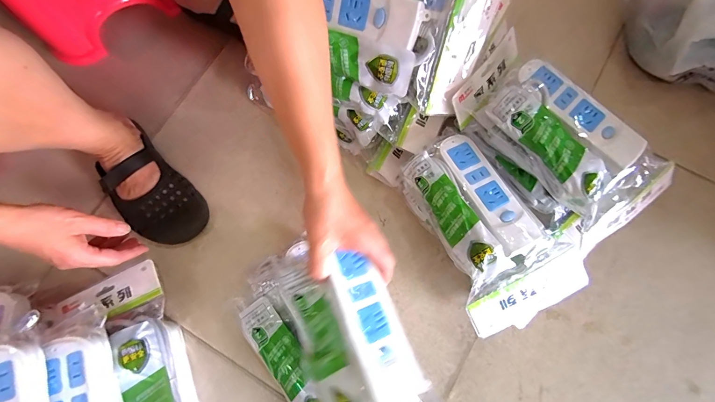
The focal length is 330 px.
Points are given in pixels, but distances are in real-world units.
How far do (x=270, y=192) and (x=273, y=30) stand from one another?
0.292m

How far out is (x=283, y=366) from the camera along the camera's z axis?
41.8cm

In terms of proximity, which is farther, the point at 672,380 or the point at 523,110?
the point at 672,380

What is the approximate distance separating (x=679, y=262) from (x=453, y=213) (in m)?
0.378

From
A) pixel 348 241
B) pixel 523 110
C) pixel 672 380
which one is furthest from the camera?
pixel 672 380

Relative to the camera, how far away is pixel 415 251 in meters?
0.505

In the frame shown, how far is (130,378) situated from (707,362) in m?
0.758

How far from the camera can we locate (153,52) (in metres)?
0.575

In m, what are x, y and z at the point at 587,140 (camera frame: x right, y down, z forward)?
(0.272, -0.071, 0.393)

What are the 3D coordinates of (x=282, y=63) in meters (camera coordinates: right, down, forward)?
(-0.064, -0.119, 0.286)

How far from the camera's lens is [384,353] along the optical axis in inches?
12.85

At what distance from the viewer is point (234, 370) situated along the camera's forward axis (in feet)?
1.536

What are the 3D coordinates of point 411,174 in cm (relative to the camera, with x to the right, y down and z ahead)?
(7.1, -3.5, 43.6)

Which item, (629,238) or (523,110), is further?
(629,238)

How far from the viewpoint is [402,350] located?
0.332 m

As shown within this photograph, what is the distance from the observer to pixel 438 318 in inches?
18.93

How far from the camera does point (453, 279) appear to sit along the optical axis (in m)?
0.487

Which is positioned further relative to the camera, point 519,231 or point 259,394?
point 259,394

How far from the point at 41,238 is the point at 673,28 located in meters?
0.837

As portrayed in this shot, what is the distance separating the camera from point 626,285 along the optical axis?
19.02 inches

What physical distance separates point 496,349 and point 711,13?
543 millimetres

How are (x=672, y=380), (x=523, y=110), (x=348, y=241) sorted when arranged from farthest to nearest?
(x=672, y=380)
(x=523, y=110)
(x=348, y=241)

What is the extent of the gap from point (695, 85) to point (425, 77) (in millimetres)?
506
